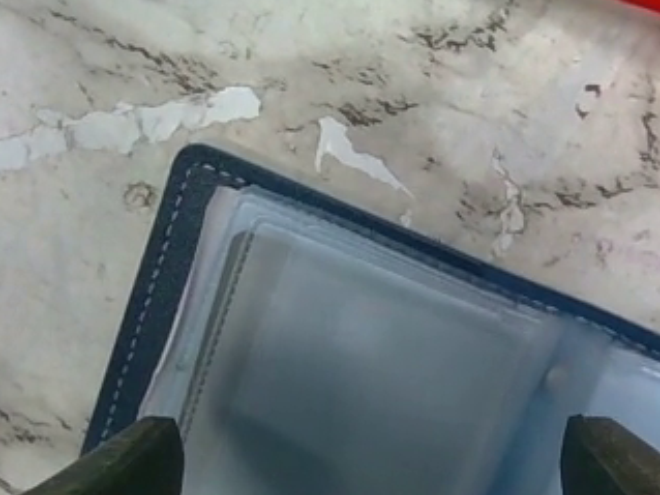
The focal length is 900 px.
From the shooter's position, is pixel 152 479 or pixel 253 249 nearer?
pixel 152 479

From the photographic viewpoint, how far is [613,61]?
6.00 inches

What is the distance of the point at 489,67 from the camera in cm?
15.6

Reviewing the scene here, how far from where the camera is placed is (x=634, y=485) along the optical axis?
0.345 ft

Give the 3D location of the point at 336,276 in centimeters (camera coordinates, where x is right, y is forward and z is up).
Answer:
(0.1, 16.2, -0.5)

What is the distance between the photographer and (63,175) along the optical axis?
0.17m

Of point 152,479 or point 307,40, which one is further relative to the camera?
point 307,40

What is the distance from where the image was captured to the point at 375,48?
0.522ft

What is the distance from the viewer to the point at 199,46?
0.539 ft

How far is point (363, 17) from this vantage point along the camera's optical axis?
158mm

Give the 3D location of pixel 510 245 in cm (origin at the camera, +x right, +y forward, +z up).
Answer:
(3.3, 16.2, 0.0)

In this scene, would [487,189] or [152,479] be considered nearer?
[152,479]

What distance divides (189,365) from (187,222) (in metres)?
0.03

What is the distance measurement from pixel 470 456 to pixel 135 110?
0.288 ft

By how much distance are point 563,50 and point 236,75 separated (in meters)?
0.06

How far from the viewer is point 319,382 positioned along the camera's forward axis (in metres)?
0.17

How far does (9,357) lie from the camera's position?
18.5cm

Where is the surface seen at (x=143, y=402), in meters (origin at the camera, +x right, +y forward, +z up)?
(-0.036, 0.175, -0.030)

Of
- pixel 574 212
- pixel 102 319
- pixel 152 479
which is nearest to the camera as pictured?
pixel 152 479

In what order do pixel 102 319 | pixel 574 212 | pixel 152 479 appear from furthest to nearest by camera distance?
pixel 102 319, pixel 574 212, pixel 152 479

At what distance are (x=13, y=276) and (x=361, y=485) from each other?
79 mm

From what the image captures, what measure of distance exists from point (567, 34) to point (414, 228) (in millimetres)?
43

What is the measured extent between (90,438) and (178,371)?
28 mm
